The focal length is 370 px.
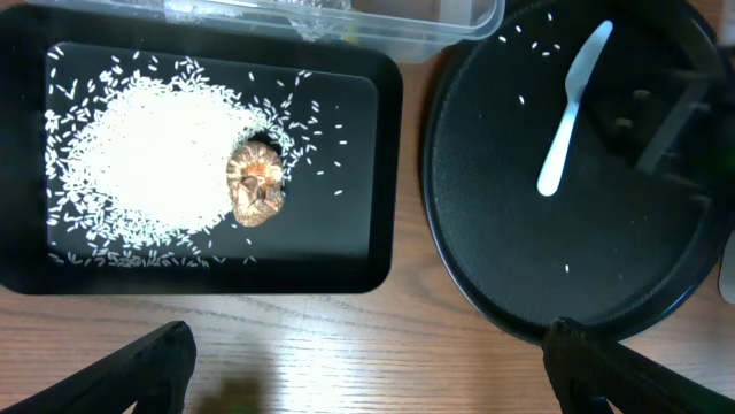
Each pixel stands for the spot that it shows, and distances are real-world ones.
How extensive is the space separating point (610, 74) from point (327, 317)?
1.184 feet

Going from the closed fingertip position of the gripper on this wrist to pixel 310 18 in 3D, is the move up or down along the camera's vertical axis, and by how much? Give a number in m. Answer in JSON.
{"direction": "up", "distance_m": 0.148}

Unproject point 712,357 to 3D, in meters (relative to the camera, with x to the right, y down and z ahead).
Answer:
(0.399, 0.175, 0.432)

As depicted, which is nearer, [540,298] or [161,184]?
[161,184]

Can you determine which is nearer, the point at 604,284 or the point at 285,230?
the point at 285,230

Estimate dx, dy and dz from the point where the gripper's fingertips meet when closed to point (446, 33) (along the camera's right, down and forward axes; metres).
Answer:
(0.048, -0.142, 0.136)

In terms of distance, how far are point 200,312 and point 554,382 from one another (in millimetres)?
287

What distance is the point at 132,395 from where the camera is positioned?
7.1cm

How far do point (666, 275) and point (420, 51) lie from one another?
364 mm

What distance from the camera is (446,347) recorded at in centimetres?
35.8

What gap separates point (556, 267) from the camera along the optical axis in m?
0.375

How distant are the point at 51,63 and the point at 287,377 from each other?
0.999 feet

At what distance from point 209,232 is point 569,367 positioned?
0.278m

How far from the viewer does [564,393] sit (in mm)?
87

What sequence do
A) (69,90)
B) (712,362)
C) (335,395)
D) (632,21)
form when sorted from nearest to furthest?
(69,90) → (335,395) → (632,21) → (712,362)

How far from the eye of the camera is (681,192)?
0.398m

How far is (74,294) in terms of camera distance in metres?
0.259

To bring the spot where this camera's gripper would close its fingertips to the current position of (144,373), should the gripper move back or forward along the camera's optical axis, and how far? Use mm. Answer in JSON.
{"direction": "back", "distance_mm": 21}

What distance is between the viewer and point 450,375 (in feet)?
1.187

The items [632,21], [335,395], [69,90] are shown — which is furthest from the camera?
[632,21]

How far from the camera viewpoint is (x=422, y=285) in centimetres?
34.7

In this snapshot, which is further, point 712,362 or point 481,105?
point 712,362

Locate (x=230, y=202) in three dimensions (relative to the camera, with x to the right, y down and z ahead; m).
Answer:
(-0.114, -0.003, 0.301)

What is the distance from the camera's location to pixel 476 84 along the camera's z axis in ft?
1.106

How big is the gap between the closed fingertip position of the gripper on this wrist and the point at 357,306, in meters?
0.247

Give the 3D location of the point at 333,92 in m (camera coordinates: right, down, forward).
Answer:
(-0.031, -0.095, 0.311)

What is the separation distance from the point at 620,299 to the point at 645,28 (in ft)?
0.916
